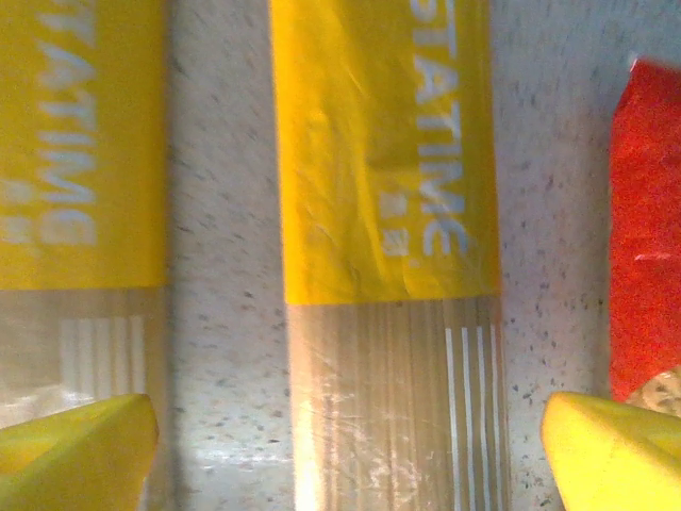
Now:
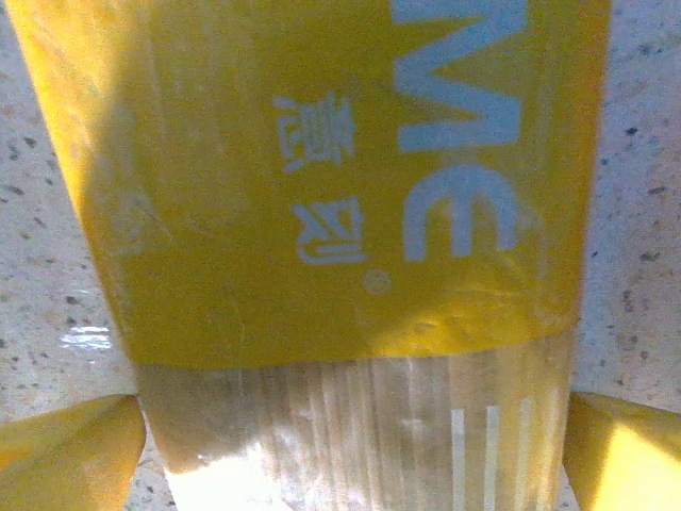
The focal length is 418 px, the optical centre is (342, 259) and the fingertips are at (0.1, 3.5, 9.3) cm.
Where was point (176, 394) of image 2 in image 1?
[317, 320]
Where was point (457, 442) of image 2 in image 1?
[448, 347]
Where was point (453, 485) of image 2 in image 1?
[448, 373]
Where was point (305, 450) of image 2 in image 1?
[375, 351]
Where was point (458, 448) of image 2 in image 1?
[449, 350]
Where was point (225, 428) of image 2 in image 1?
[338, 338]
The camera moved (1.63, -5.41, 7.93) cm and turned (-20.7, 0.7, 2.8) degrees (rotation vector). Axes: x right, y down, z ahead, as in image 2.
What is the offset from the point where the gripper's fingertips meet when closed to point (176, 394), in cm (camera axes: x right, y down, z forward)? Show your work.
Match in image 1: (317, 320)
Lens distortion: small
Without the rotation = (317, 320) rotated by (20.7, -0.7, -2.8) degrees = (311, 168)
Shift in y = 168 - 394 = -226 px
Pixels from centre = 168 - 259 = -91 px
Depth = (focal length * move down - pixels from centre * move ahead) / shift = (418 * (-5.41) - (-91) * 7.93) / (-226) = (-2261.38 - (-721.63)) / (-226) = -1539.75 / (-226) = 6.8 cm
Right of the camera = (x - centre x) * depth / focal length = (176 - 342) * 6.8 / 418 = -2.7 cm
Down from the camera = (y - centre y) * depth / focal length = (394 - 259) * 6.8 / 418 = 2.2 cm
Offset = (right, down, depth) - fingertips = (-2.7, 2.2, 6.8) - (0.1, 3.5, 9.3) = (-2.8, -1.3, -2.5) cm
Would closing now pinch that exact spot? no
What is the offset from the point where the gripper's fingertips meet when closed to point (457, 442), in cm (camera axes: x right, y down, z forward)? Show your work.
Match in image 1: (448, 347)
Lens distortion: small
Without the rotation = (448, 347) rotated by (20.7, -0.7, -2.8) degrees = (442, 189)
Shift in y = 189 - 442 = -253 px
Pixels from centre = 189 - 259 = -70 px
Depth = (focal length * move down - pixels from centre * move ahead) / shift = (418 * (-5.41) - (-70) * 7.93) / (-253) = (-2261.38 - (-555.1)) / (-253) = -1706.28 / (-253) = 6.7 cm
Right of the camera = (x - centre x) * depth / focal length = (457 - 342) * 6.7 / 418 = 1.8 cm
Down from the camera = (y - centre y) * depth / focal length = (442 - 259) * 6.7 / 418 = 2.9 cm
Offset = (right, down, depth) - fingertips = (1.8, 2.9, 6.7) - (0.1, 3.5, 9.3) = (1.7, -0.6, -2.6) cm
Would closing now pinch that exact spot? maybe
